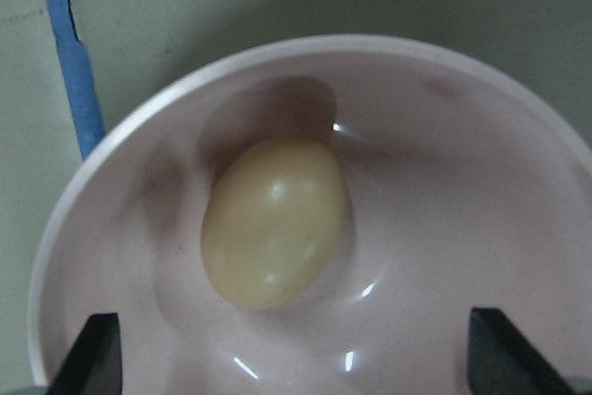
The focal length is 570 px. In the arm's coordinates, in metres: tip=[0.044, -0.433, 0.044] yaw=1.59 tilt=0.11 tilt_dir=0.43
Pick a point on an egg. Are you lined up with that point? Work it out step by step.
Egg: pixel (276, 214)
Going straight down, the gripper lands at: (285, 304)
Offset right in the image ~ -0.002 m
Offset up in the image ~ 0.028 m
Image right, in the arm's axes = (cos(yaw), sin(yaw)) = (cos(1.59), sin(1.59)) = (-0.019, 1.000)
Image up, in the arm's axes = (-sin(yaw), cos(yaw)) = (-1.000, -0.019)
Move = offset right * image right + offset up * image up = -0.002 * (-0.019, 1.000) + 0.028 * (-1.000, -0.019) = (-0.028, -0.003) m
Goal = tip + move = (0.044, -0.433) + (-0.028, -0.003) = (0.016, -0.436) m
Length of the move = sqrt((-0.028)**2 + (-0.003)**2) = 0.028 m
Lined up (within 0.02 m)? 0.028 >= 0.02, so no
